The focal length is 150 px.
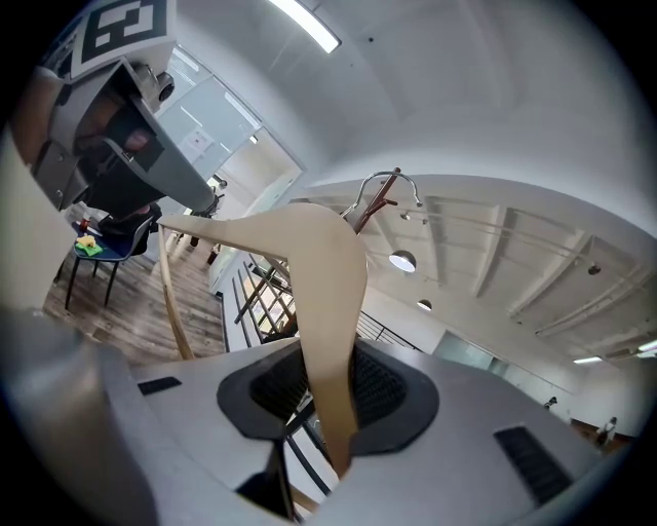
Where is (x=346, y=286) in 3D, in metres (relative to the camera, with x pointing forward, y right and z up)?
(0.089, 0.010, -0.015)

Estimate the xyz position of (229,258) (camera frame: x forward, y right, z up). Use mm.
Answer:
(2170, -1565, 43)

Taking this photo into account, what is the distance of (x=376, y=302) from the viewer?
257.08 inches

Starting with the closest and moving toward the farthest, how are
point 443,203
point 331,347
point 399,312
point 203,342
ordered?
point 331,347 → point 203,342 → point 443,203 → point 399,312

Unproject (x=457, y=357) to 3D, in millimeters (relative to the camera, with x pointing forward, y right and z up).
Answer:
(3881, 4323, -3260)

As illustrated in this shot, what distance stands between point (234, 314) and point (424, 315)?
19.571 feet

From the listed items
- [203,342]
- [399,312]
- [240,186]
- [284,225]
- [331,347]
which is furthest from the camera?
[399,312]

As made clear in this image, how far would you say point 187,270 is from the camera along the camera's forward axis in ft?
6.581

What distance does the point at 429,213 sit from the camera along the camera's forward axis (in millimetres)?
2643

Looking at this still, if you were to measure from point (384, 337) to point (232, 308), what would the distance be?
561.2cm

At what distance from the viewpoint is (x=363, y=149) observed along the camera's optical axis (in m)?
1.987

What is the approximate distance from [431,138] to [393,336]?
6100 mm

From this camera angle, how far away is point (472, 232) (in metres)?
2.527

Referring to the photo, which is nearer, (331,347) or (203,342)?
(331,347)

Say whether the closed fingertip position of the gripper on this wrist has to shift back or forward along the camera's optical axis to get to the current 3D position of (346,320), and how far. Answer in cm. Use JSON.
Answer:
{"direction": "back", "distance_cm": 2.2}

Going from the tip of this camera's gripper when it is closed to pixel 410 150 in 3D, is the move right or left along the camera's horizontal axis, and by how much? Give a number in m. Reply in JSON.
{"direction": "right", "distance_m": 0.827}

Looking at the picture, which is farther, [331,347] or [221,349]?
[221,349]

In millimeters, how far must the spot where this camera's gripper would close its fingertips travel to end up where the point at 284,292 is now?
6935

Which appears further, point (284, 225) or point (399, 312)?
point (399, 312)

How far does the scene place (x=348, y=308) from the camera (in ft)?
0.281

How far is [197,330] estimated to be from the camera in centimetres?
118.7

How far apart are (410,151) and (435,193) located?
0.612m

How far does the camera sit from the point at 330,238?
10.0cm

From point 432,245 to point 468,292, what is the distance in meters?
2.505

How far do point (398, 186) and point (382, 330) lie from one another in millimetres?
5697

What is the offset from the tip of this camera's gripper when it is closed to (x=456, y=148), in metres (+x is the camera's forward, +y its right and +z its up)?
(0.814, 1.078, 1.010)

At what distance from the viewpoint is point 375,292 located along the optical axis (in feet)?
22.369
